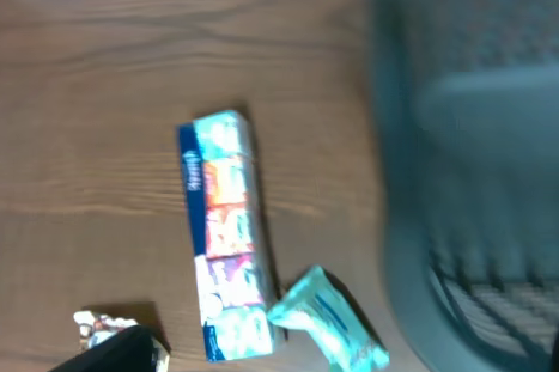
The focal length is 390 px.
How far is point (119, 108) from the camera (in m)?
0.529
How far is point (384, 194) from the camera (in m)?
0.453
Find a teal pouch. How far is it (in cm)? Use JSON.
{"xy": [315, 311], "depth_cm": 40.2}
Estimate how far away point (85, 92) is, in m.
0.541
